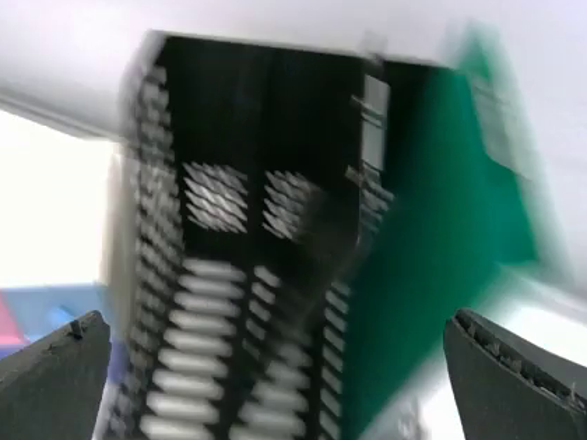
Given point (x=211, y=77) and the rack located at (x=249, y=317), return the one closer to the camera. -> Point (x=211, y=77).
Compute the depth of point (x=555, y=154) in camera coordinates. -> 582 mm.
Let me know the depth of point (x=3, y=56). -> 840 mm.
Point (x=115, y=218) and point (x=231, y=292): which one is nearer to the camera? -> Point (x=115, y=218).
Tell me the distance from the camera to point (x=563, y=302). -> 614 mm.
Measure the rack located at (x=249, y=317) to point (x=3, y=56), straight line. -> 604 mm.
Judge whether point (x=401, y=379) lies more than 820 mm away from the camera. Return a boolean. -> False
